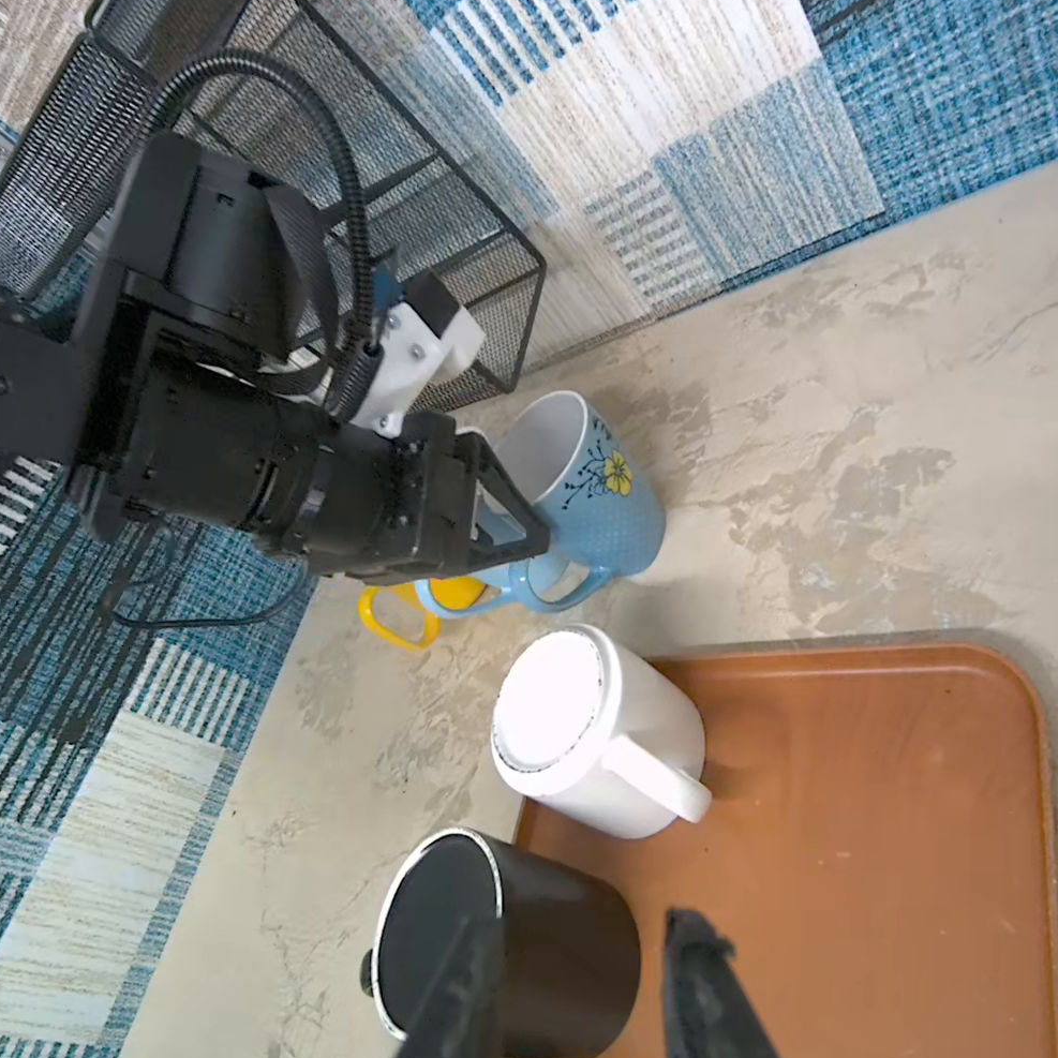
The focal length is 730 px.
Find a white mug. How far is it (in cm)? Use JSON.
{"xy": [598, 730], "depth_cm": 32.6}
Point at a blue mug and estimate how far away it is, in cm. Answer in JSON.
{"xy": [606, 497], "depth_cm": 42.3}
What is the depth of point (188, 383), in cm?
26.7
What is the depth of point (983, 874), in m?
0.28
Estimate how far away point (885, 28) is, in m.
0.42
